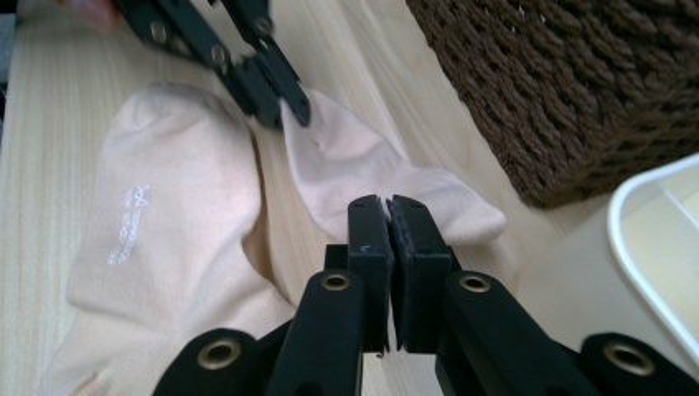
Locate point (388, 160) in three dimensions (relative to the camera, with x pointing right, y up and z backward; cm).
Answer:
(2.0, 1.9, -18.2)

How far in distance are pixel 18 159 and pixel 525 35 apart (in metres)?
0.263

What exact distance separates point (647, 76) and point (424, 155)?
105 mm

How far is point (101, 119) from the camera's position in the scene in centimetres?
20.3

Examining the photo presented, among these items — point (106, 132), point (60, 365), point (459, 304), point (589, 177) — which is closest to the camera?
point (459, 304)

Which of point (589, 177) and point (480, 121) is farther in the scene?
point (480, 121)

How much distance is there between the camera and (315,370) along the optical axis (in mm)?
50

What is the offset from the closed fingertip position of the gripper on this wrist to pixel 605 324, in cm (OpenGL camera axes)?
(7.3, -3.4, -0.1)

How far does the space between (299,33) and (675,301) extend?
25.9 centimetres

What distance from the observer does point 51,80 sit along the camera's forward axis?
21.5 cm

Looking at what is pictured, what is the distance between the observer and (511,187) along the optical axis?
19.9 cm

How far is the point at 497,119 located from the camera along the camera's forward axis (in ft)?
0.652

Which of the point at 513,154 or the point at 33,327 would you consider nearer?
the point at 33,327

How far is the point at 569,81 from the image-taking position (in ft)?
0.484

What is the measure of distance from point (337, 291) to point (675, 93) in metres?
0.135

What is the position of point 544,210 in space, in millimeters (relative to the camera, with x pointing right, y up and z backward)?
(105, -7, -193)

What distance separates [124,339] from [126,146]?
0.337ft

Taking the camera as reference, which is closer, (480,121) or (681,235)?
(681,235)

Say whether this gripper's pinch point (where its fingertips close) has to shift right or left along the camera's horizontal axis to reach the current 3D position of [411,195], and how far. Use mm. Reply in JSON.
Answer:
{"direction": "right", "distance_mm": 20}

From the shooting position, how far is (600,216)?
0.113 meters

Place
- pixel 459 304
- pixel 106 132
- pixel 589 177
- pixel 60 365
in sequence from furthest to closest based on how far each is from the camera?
pixel 106 132 → pixel 589 177 → pixel 60 365 → pixel 459 304

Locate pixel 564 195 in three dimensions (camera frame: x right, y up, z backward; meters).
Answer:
(0.108, 0.001, -0.179)

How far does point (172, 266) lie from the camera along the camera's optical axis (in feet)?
0.543

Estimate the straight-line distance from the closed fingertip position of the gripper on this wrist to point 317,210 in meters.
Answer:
0.054

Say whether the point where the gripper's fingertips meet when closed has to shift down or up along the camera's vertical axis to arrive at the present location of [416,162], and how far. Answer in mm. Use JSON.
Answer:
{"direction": "up", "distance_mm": 27}

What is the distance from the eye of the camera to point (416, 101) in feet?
0.741

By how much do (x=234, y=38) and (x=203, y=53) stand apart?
0.105 m
